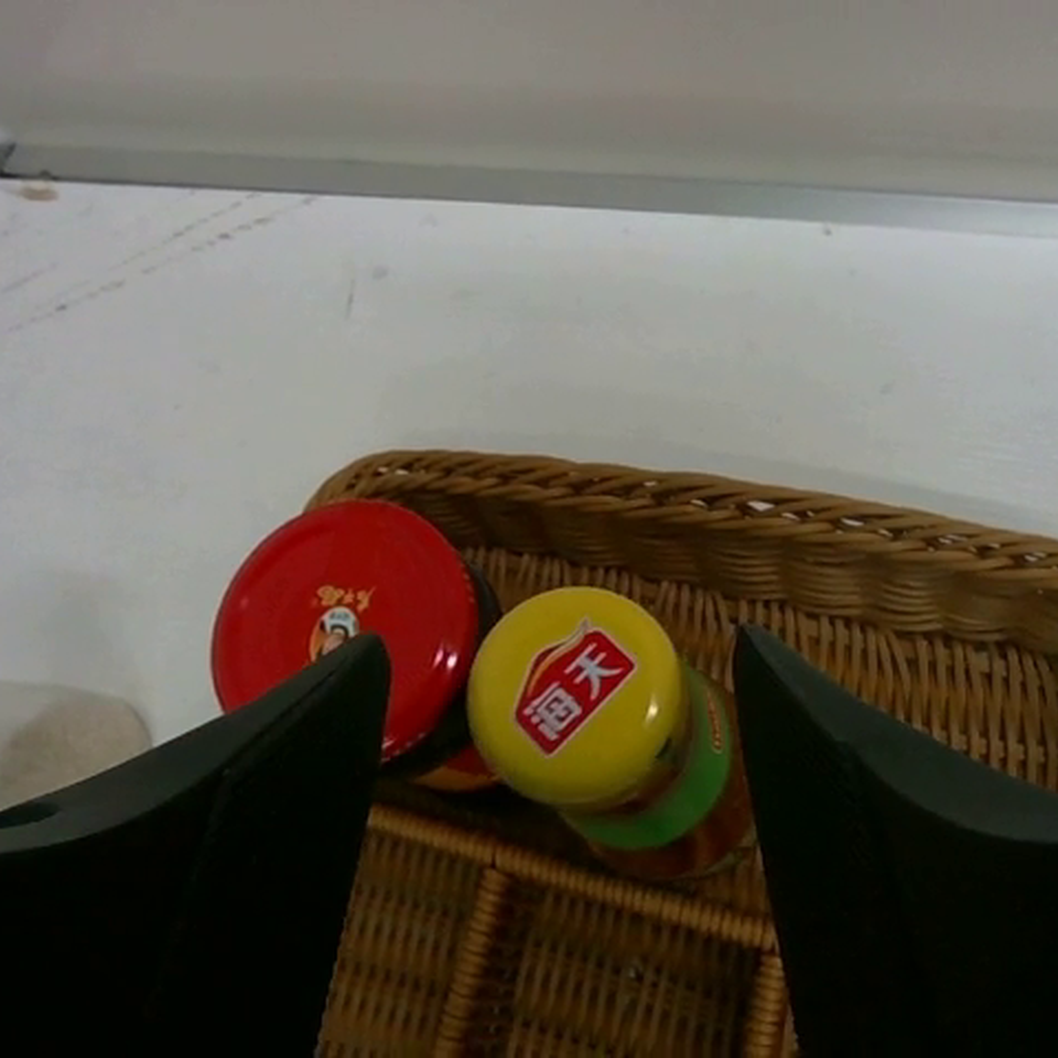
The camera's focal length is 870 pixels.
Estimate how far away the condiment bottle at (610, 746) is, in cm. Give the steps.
True size ≈ 2.9 cm
Opposite edges: (552, 805), (689, 668)
Size in the image = sqrt((689 - 552)^2 + (805 - 668)^2) = 194 px
Distance from the camera = focal length * true size / size in the image = 870 * 2.9 / 194 = 13.0 cm
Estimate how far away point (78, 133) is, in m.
0.532
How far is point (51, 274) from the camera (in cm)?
48.0
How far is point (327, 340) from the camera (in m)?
0.421
